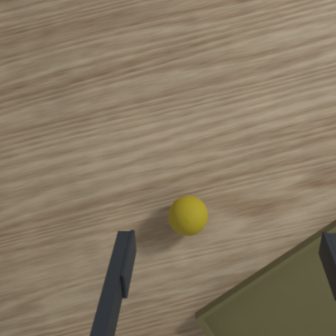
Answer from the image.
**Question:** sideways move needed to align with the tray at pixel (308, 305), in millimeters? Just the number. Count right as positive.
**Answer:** +113

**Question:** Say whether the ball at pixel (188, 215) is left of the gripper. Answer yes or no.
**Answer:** yes

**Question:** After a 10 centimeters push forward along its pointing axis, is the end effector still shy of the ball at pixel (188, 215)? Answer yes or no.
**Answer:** yes

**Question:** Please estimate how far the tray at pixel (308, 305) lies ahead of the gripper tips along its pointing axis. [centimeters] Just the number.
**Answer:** 22.0

